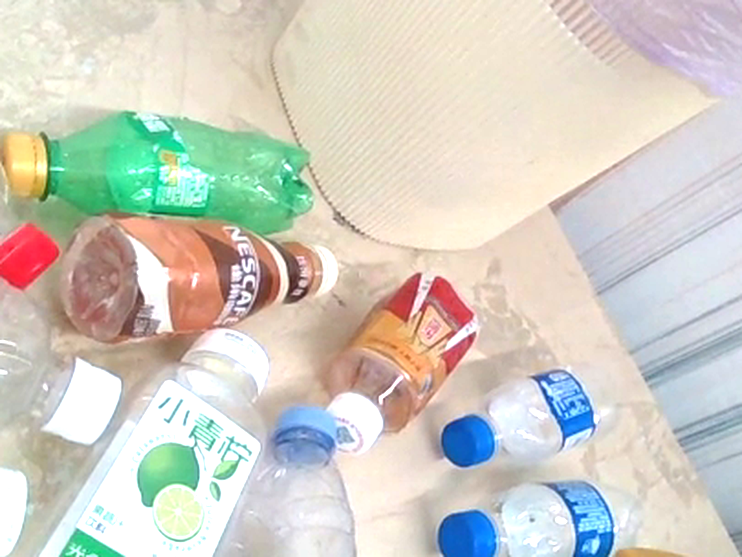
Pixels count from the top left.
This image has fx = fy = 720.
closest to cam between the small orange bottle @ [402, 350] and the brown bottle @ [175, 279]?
the brown bottle
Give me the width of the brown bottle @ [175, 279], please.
5.2 cm
